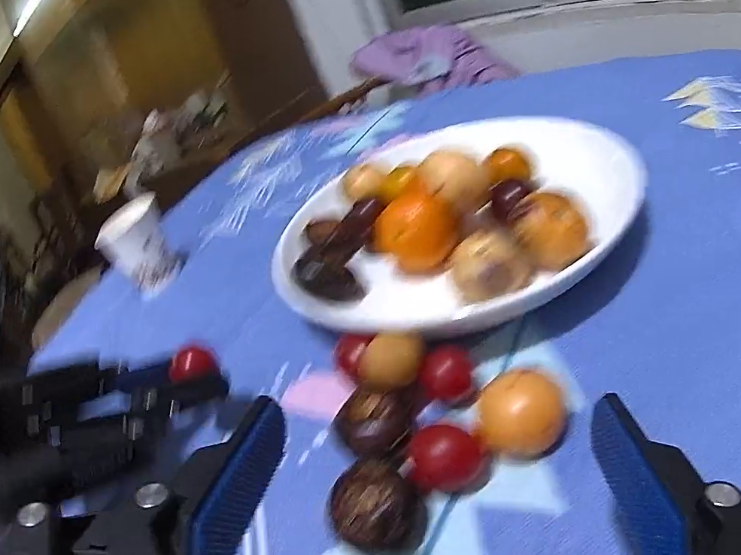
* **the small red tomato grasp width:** 3 cm
